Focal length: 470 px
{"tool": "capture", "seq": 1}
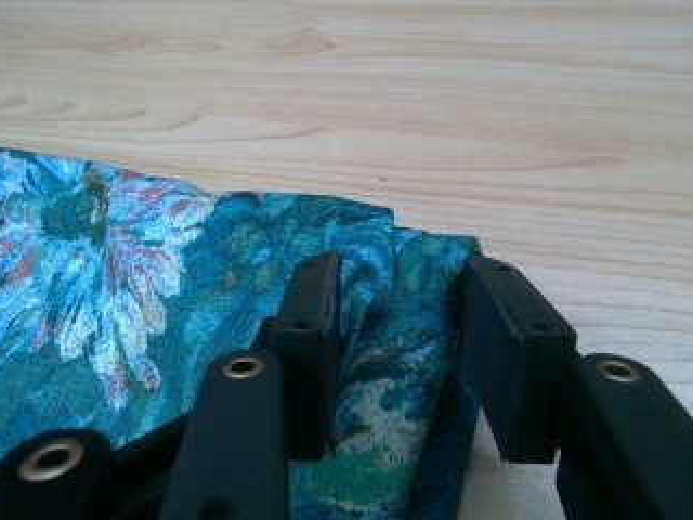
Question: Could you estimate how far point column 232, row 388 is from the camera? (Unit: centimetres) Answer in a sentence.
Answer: In camera coordinates, point column 232, row 388 has a depth of 6.5cm.

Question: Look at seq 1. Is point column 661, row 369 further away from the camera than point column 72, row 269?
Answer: No

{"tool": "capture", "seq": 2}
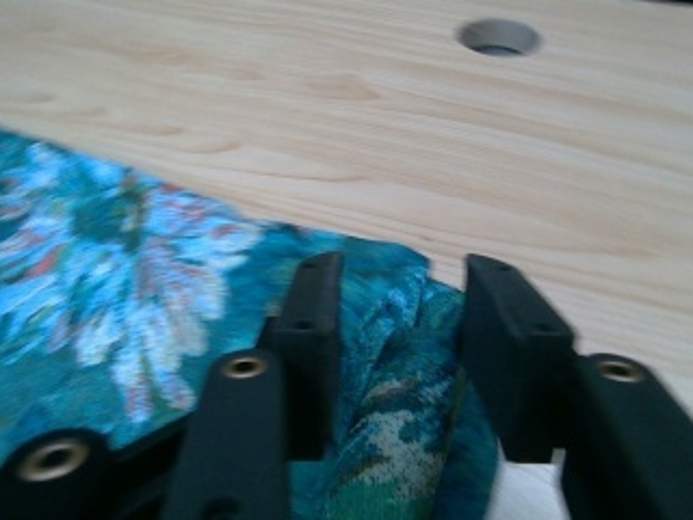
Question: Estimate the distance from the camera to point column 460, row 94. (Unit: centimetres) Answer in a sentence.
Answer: From the viewpoint of this photo, point column 460, row 94 is 24.4cm away.

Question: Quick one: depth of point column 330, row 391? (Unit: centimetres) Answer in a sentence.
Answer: The camera is separated from point column 330, row 391 by 7.6cm.

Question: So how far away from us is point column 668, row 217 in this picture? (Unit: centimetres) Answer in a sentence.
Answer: The camera depth at point column 668, row 217 is 18.1cm.

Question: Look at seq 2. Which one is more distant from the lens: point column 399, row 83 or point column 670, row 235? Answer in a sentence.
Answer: Between point column 399, row 83 and point column 670, row 235, the one lying at greater depth is point column 399, row 83.

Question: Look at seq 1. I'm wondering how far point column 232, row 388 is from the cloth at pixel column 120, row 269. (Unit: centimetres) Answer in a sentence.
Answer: The 3D distance between the cloth at pixel column 120, row 269 and point column 232, row 388 comes to 11.2cm.

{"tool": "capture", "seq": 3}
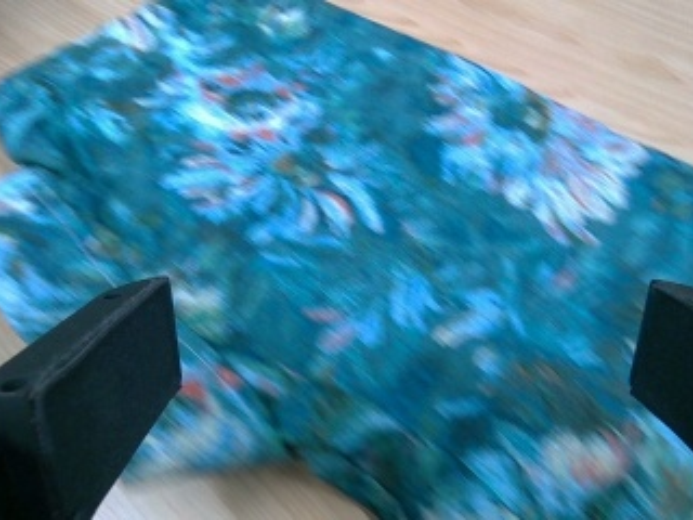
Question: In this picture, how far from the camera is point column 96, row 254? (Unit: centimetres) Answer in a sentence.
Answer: Along the camera's viewing axis, point column 96, row 254 is 18.8cm out.

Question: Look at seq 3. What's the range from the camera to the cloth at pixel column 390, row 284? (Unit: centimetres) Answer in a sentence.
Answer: The cloth at pixel column 390, row 284 is at a depth of 19.8cm.

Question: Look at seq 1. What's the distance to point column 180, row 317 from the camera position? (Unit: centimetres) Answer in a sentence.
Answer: Measured from the camera, point column 180, row 317 is 13.4cm away.

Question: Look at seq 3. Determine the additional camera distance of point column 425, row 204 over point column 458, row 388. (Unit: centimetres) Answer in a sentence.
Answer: Point column 425, row 204 sits deeper in the scene than point column 458, row 388, by 5.3cm.

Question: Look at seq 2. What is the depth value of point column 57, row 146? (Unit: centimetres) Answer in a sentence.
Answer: The distance between the camera and point column 57, row 146 comes out to 22.2cm.

